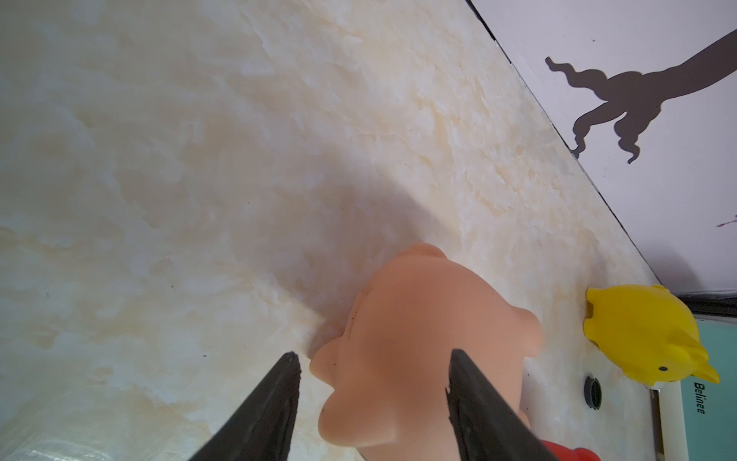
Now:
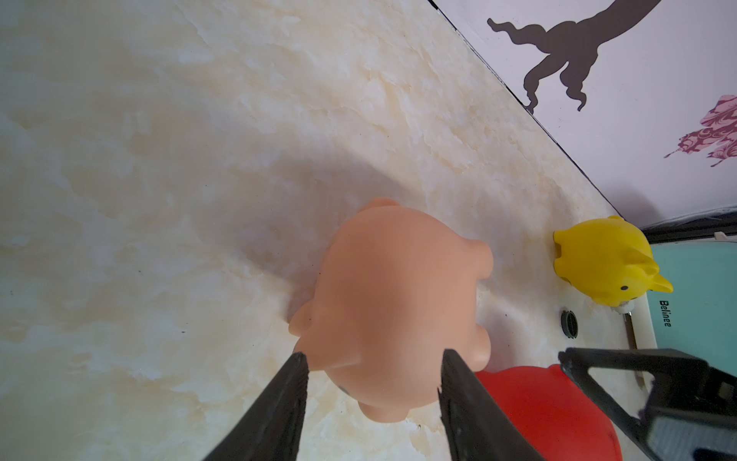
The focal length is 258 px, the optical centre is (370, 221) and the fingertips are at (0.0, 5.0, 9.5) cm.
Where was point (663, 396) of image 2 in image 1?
out of view
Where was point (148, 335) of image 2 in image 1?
[170, 355]
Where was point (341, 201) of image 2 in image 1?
[377, 233]
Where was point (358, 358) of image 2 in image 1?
[393, 437]
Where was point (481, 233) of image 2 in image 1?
[513, 282]
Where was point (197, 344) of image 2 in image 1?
[216, 371]
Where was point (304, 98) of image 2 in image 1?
[355, 122]
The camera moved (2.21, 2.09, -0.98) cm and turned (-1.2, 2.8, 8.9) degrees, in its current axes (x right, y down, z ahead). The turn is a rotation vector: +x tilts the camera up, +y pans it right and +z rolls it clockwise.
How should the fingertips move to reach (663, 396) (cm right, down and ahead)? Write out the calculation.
In image 1: out of view, so can't triangulate
Estimated depth ≈ 15.7 cm
Right of the camera ≈ 17.9 cm
Down from the camera ≈ 10.1 cm
From the fingertips = (right, down, depth) - fingertips = (17.9, 10.1, 15.7) - (0.0, 5.0, 9.5) = (17.9, 5.1, 6.2) cm
If I closed now, would that point be between the fingertips? no
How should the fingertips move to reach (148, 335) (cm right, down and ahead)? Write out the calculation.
In image 1: (170, 355)
Lens distortion: small
Corrected for the turn = (170, 355) rotated by (1.2, -2.8, -8.9) degrees = (175, 384)
Disparity in y = 384 - 335 = 49 px
Pixels from centre = 384 - 221 = 163 px
Depth = (focal length · move down - pixels from centre · move ahead) / disparity = (258 · 2.09 - 163 · (-0.98)) / 49 = (539.22 - (-159.74)) / 49 = 698.96 / 49 = 14.3 cm
Right of the camera ≈ -12.4 cm
Down from the camera ≈ 6.0 cm
From the fingertips = (right, down, depth) - fingertips = (-12.4, 6.0, 14.3) - (0.0, 5.0, 9.5) = (-12.4, 1.0, 4.8) cm
If I closed now, would that point be between the fingertips? no
